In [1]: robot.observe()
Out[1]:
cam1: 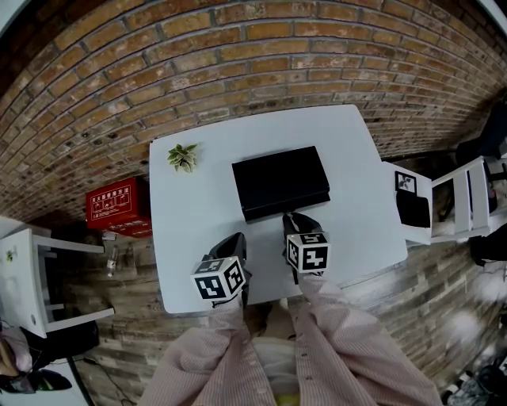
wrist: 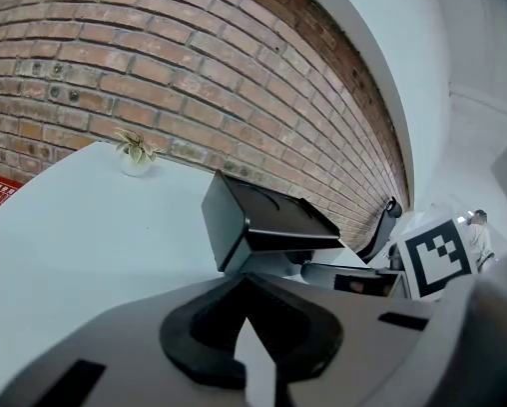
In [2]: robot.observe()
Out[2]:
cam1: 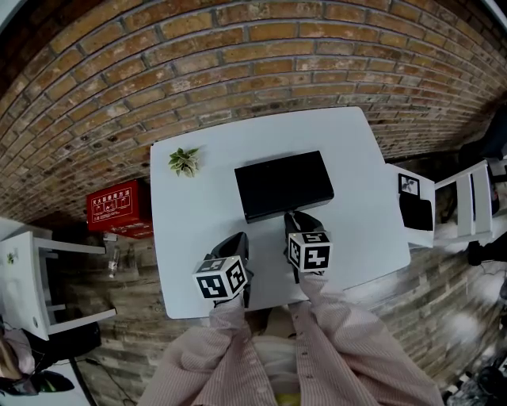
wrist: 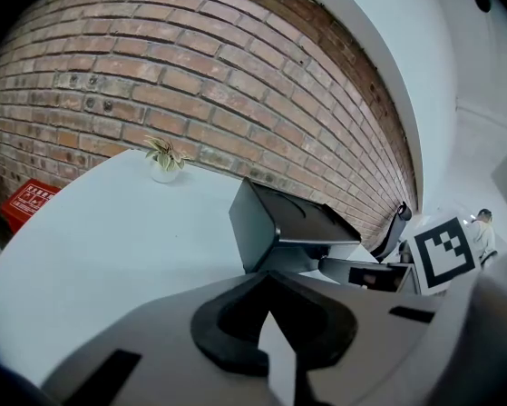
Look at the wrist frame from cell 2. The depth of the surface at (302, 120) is 39.7 centimetres.
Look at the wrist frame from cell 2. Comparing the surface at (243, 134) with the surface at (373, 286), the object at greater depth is the surface at (243, 134).
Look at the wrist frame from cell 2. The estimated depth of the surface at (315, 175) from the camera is 53.1 centimetres.
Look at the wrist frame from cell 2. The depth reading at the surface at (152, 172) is 22.7 centimetres.
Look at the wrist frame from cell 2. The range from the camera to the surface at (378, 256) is 102.8 centimetres.
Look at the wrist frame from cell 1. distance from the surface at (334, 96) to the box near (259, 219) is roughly 60.4 centimetres
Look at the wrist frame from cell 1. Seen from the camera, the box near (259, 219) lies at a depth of 18.4 centimetres.
